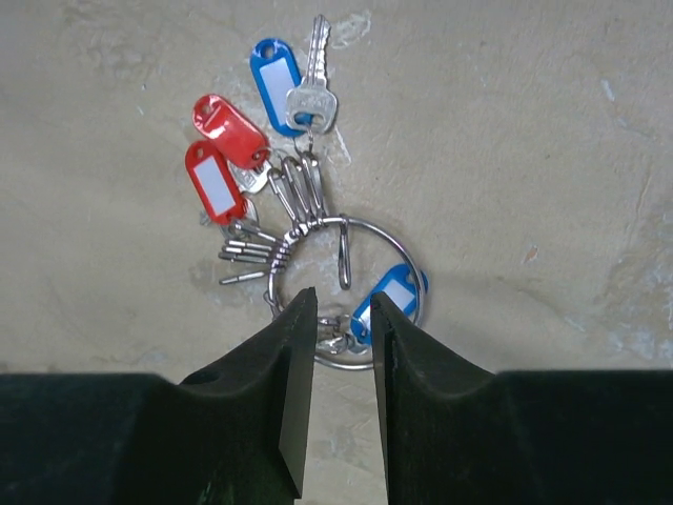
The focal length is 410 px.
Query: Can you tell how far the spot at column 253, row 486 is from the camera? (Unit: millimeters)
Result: Approximately 65 millimeters.
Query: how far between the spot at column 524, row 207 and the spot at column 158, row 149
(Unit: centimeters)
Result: Around 20.0 centimeters.
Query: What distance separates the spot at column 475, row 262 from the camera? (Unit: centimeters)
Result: I'd estimate 19.4 centimeters.
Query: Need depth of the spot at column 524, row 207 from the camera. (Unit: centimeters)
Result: Approximately 18.4 centimeters.
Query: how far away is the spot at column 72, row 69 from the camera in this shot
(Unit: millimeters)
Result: The camera is 247 millimeters from the spot at column 72, row 69.
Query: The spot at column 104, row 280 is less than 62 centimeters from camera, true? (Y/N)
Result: Y.
